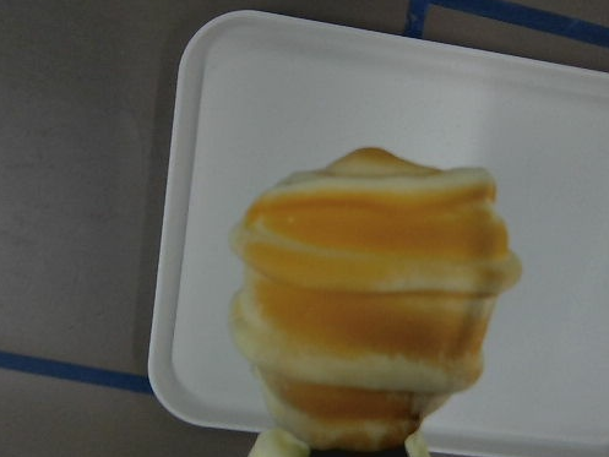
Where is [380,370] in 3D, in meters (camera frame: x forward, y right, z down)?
(0.116, 0.015, 0.029)

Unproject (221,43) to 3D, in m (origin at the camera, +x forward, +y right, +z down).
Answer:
(0.286, -0.042, -0.092)

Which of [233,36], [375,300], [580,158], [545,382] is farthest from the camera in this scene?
[545,382]

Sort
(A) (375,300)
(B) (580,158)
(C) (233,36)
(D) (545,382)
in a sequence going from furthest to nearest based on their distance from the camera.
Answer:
1. (D) (545,382)
2. (B) (580,158)
3. (C) (233,36)
4. (A) (375,300)

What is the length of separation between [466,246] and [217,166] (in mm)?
200

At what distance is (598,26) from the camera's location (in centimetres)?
29.5

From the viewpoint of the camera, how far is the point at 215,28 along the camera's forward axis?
0.921 ft

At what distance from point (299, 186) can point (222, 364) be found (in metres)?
0.216

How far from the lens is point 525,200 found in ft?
1.016

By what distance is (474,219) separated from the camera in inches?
4.74

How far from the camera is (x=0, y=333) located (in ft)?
1.029

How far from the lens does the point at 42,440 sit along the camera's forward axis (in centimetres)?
32.7

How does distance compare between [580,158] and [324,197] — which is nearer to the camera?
[324,197]

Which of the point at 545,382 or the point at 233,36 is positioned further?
the point at 545,382

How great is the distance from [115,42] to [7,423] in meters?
0.221

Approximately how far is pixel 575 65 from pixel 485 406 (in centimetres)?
19.7

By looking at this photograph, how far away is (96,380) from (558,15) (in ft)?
1.041

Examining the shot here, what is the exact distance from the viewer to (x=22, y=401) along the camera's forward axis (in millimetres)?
322

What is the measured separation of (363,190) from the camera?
0.122 meters

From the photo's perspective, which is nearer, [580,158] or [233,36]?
[233,36]

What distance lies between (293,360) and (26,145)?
237mm

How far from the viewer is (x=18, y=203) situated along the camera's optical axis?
0.985 ft

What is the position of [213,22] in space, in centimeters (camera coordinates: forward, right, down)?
(27.6, -4.4, -9.9)
